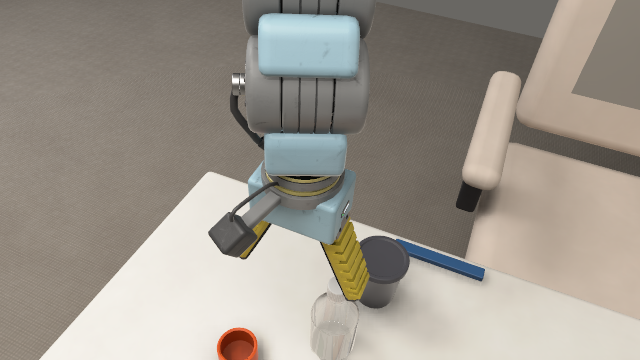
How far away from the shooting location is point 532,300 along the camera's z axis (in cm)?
70.2

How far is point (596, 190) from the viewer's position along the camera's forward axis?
1131 millimetres

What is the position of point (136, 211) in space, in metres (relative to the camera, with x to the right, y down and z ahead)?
(-0.677, 0.116, 1.778)

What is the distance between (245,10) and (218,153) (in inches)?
69.83

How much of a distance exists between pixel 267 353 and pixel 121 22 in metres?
2.720

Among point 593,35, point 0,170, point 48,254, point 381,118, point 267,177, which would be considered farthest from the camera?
point 381,118

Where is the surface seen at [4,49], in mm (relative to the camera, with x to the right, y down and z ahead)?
(-1669, -690, 2549)

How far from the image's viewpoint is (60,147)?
6.601 ft

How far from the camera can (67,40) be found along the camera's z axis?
2.649 meters

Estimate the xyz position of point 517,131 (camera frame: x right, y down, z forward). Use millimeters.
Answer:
(923, -227, 2253)

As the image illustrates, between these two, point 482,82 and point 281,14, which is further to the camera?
point 482,82

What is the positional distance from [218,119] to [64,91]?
776mm

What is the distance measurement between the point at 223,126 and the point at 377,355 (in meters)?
1.689

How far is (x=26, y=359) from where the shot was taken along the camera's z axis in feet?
4.461

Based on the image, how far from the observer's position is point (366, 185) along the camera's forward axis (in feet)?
6.363

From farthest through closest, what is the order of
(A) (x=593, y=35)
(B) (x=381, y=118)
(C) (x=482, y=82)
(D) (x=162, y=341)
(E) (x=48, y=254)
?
1. (C) (x=482, y=82)
2. (B) (x=381, y=118)
3. (E) (x=48, y=254)
4. (A) (x=593, y=35)
5. (D) (x=162, y=341)

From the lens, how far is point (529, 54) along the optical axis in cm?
279.9

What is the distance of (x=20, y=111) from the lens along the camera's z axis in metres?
2.174

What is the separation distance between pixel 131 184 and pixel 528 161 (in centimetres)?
142.7

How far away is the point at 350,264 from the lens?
439 millimetres

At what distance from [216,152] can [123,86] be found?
0.701 metres

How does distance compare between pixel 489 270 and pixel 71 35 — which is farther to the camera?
pixel 71 35

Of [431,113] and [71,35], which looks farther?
[71,35]
